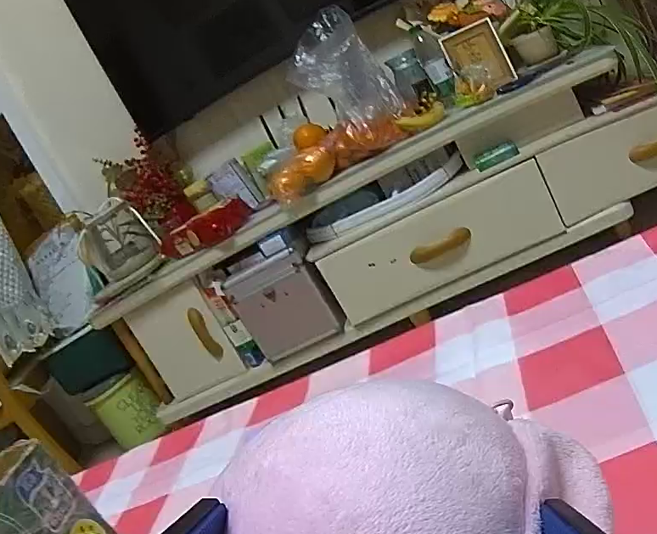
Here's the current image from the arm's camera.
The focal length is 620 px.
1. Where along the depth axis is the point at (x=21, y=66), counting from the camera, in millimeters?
1575 mm.
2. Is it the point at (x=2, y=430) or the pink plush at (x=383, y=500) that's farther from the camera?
The point at (x=2, y=430).
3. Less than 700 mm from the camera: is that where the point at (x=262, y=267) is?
No.
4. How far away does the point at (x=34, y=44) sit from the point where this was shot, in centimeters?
155.3 cm.
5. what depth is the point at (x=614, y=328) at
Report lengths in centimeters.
37.2 cm.
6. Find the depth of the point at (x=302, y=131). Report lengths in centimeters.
141.9 cm.
